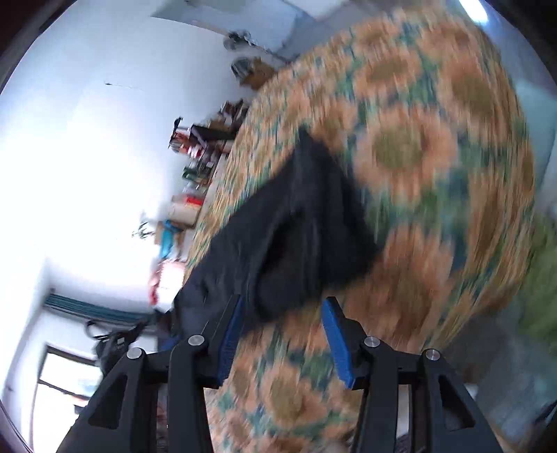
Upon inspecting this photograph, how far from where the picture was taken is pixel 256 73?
81.67 inches

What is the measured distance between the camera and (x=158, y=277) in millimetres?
2370

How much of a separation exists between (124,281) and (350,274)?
125.35 inches

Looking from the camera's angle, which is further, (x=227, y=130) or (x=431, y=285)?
(x=227, y=130)

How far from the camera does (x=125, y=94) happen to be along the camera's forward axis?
1.598 m

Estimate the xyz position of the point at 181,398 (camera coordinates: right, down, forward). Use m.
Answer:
(-0.029, 0.046, 0.046)

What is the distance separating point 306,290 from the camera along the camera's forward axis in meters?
0.147

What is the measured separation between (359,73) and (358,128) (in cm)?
8.7

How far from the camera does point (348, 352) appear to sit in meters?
0.070

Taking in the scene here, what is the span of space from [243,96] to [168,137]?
1.123 m

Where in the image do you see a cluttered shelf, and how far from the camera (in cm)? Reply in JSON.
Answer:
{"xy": [198, 152], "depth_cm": 184.6}

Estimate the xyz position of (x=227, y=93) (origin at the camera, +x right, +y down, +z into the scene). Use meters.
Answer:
(-0.673, -1.938, 2.244)

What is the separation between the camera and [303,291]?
0.487 feet

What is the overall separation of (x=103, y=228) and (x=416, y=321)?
300.1 cm

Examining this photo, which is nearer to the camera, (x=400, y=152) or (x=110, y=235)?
(x=400, y=152)

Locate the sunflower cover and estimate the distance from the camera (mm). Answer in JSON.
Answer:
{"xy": [435, 146], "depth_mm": 97}

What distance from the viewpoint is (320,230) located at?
0.457 ft

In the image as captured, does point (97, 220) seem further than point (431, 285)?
Yes

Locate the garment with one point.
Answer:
[306, 226]

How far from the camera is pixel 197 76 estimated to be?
6.428 ft
